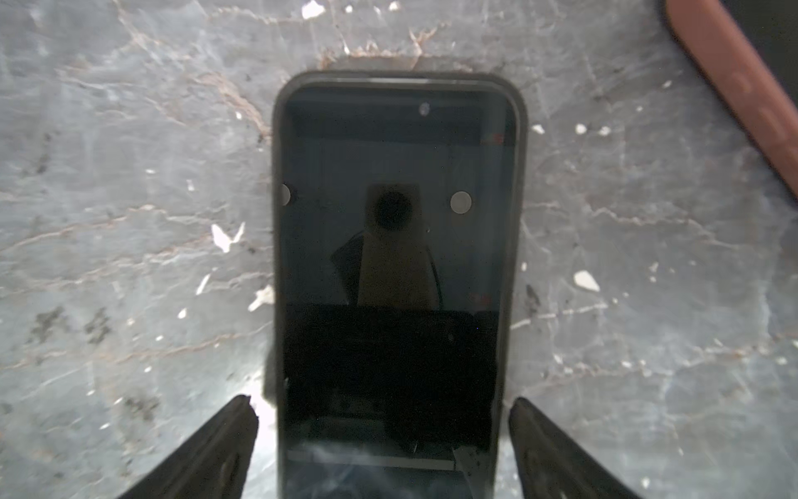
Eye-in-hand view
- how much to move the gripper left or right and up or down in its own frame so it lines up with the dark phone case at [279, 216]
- 1.4 inches to the left, 2.2 inches up
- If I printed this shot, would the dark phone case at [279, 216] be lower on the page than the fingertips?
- nope
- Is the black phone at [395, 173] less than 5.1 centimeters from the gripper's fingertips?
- nope
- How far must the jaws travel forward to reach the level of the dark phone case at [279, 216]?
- 1.0 inches
